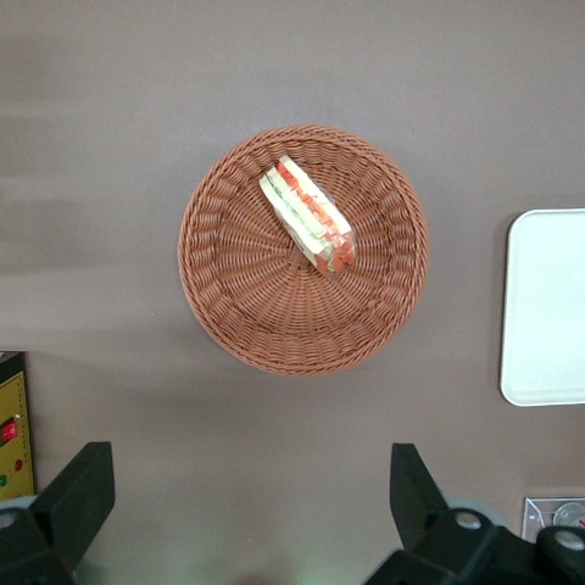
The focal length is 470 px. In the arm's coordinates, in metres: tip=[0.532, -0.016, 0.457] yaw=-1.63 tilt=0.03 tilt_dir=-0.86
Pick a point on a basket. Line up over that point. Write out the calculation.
Basket: pixel (252, 312)
Where the gripper would land: (273, 288)
Error right in the image ≈ -0.027 m
Error up in the image ≈ -0.031 m
Image right, in the arm's axes = (cos(yaw), sin(yaw)) = (cos(-1.63), sin(-1.63)) = (-0.059, -0.998)
Image up, in the arm's axes = (-sin(yaw), cos(yaw)) = (0.998, -0.059)
Move = error right · image right + error up · image up = -0.027 · (-0.059, -0.998) + (-0.031) · (0.998, -0.059) = (-0.029, 0.029) m
Goal = tip + move = (0.532, -0.016) + (-0.029, 0.029) = (0.503, 0.013) m
Distance to move = √((-0.029)² + 0.029²) = 0.041 m
Lined up to begin with (within 0.02 m)? 0.041 ≥ 0.02, so no
